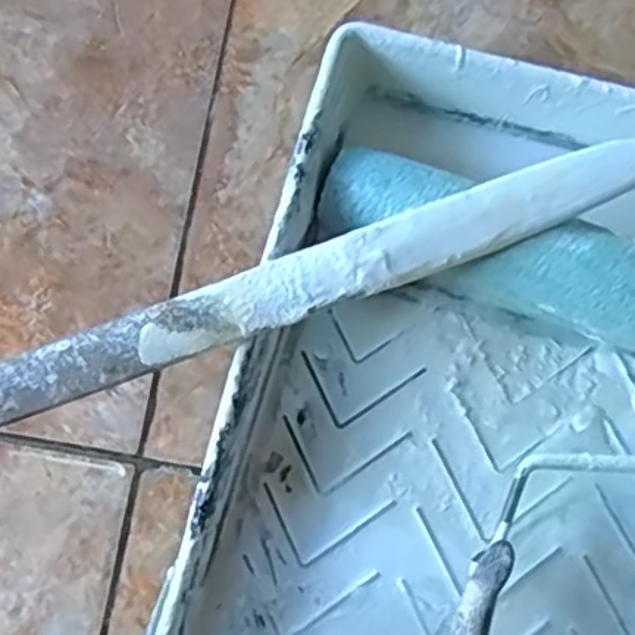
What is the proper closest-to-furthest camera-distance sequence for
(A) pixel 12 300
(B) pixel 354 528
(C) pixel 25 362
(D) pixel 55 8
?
(C) pixel 25 362
(B) pixel 354 528
(A) pixel 12 300
(D) pixel 55 8

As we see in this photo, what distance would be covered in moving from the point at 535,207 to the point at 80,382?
0.775 ft

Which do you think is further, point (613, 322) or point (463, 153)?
point (463, 153)

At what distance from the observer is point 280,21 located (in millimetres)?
516

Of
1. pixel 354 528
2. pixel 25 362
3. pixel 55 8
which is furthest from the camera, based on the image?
pixel 55 8

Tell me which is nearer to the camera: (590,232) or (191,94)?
(590,232)

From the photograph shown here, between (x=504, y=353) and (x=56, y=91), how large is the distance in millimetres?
310

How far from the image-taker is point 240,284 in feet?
1.28

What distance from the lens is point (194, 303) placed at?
38.4 centimetres

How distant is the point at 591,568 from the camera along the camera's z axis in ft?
1.35

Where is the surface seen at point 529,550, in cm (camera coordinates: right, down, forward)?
(10.5, 11.6, 41.4)

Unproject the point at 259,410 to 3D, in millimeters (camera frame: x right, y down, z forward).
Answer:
(-31, 48, 423)

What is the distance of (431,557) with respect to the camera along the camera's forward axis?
408mm

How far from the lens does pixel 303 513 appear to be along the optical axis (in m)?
0.41

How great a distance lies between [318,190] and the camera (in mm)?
437

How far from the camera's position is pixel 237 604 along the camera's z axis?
15.54 inches

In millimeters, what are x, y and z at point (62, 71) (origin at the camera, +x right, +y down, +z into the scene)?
(-159, -153, 502)

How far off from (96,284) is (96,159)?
3.12 inches

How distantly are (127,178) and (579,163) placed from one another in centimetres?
25.6

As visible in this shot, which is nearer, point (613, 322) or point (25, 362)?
point (25, 362)

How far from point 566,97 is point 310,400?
0.21 metres

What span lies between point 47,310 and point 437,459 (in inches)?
9.20

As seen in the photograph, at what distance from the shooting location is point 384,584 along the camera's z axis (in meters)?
0.40
